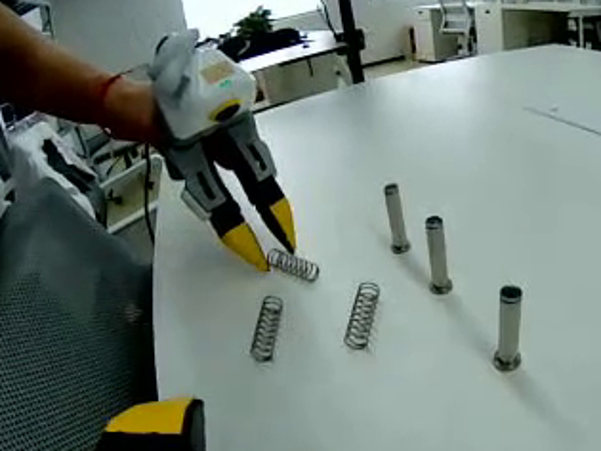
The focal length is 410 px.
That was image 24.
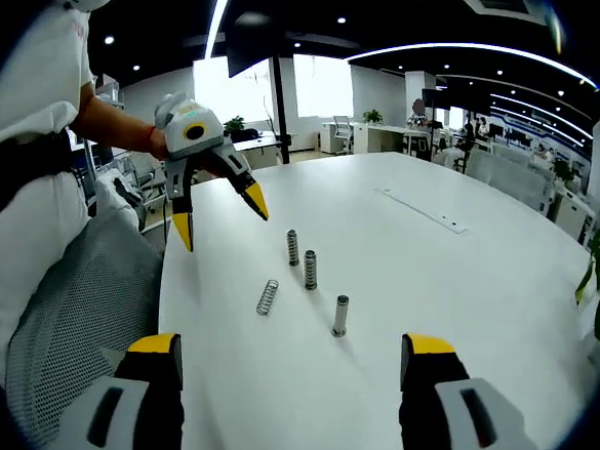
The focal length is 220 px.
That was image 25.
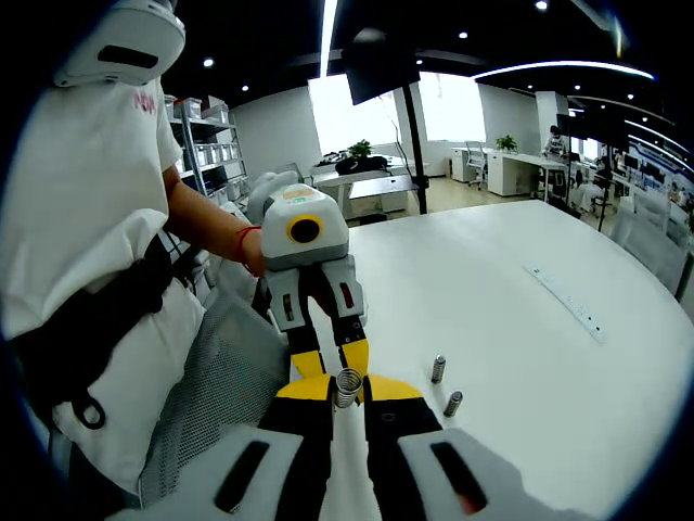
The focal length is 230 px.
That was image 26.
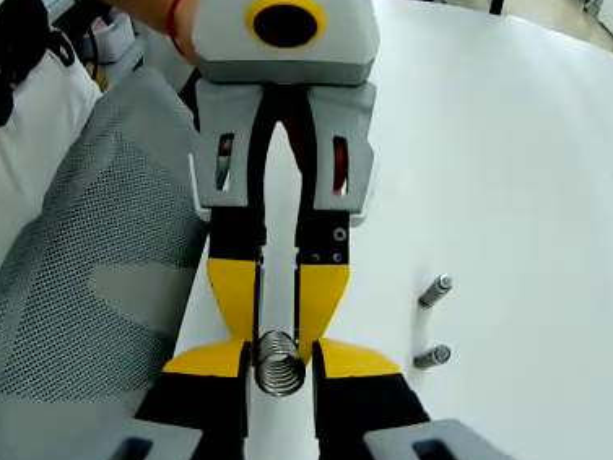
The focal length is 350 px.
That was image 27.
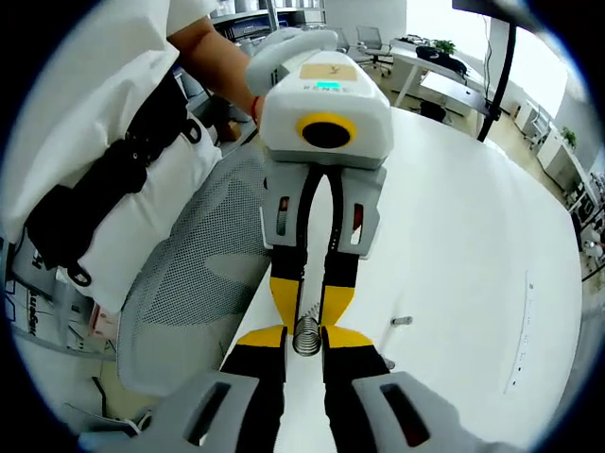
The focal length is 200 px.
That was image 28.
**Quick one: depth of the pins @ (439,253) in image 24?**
Around 255 mm

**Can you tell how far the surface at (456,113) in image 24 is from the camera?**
Around 585 mm

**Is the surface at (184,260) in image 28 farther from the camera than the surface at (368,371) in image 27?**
Yes

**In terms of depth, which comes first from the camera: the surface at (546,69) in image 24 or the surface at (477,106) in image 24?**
The surface at (477,106) in image 24

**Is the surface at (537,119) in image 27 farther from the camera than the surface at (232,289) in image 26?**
No

